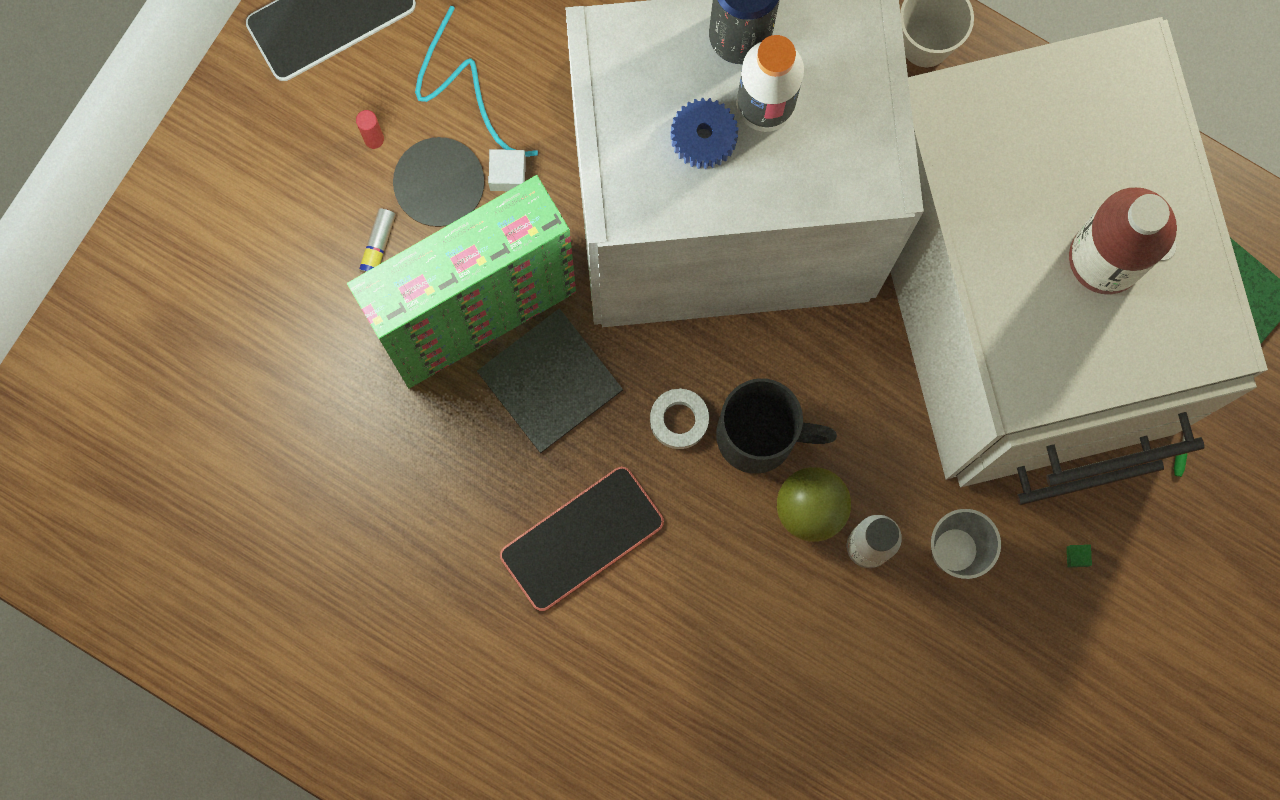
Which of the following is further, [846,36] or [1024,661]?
[1024,661]

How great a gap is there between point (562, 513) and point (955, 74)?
58.8cm

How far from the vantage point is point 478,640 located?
234.6 cm

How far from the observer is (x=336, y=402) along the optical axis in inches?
93.67

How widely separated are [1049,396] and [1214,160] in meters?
0.493

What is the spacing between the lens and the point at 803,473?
231.6cm

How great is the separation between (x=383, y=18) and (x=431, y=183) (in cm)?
17.6

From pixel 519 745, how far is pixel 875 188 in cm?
67.5

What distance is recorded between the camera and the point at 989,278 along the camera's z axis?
206.7 centimetres

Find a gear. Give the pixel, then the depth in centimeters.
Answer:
(709,121), 200.6 centimeters

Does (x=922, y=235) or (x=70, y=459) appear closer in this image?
(x=922, y=235)

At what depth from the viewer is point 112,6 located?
3.111 metres

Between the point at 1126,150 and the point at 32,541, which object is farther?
the point at 32,541

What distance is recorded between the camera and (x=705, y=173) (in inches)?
79.53

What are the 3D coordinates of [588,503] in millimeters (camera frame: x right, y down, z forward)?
(-50, 101, 2358)

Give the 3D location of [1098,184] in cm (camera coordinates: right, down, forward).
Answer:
(39.4, -18.5, 207.9)

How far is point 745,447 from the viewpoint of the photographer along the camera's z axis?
2371 mm

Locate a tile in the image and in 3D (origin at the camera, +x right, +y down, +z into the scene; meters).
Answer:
[550,380], at (-0.088, -0.019, 2.375)

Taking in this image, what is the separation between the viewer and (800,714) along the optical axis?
233.8 centimetres
